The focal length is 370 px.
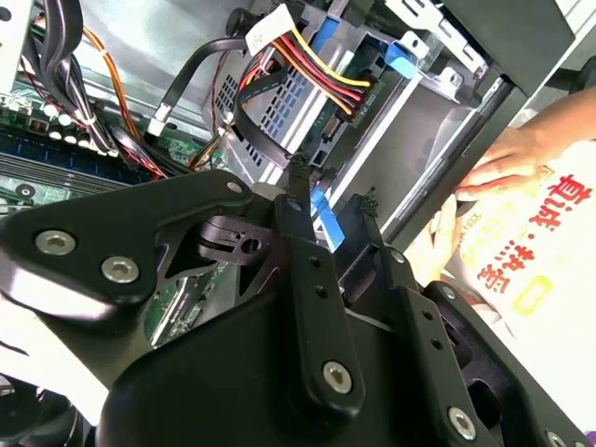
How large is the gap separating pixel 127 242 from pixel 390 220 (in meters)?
0.183

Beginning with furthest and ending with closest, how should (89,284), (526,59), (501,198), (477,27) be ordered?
(501,198) → (526,59) → (477,27) → (89,284)

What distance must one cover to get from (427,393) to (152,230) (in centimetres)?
6.4

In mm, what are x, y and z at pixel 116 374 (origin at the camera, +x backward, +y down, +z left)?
(-61, 26, 30)

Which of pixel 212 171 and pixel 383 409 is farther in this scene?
pixel 212 171

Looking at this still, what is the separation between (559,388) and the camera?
53.9 cm

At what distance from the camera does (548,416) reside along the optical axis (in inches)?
3.17

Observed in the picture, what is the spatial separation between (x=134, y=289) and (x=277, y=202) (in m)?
0.057

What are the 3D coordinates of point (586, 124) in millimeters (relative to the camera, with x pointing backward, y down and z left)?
(-542, -144, -430)

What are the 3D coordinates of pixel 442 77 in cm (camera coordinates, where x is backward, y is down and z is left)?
(-19.0, -7.5, -7.6)

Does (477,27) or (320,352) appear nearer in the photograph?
(320,352)

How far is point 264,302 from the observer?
0.082m

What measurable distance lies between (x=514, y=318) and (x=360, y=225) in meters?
0.577

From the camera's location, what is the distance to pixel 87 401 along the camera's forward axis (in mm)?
63

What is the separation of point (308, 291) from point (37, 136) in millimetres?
259

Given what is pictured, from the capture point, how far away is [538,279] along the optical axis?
1.896 feet

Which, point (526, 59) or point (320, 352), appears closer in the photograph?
point (320, 352)

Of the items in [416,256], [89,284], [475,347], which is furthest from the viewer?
[416,256]

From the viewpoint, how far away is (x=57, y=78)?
18.2 cm

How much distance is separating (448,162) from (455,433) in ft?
0.589

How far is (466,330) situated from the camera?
4.12 inches

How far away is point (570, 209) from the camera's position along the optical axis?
0.580 metres

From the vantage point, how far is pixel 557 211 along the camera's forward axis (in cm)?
59.3
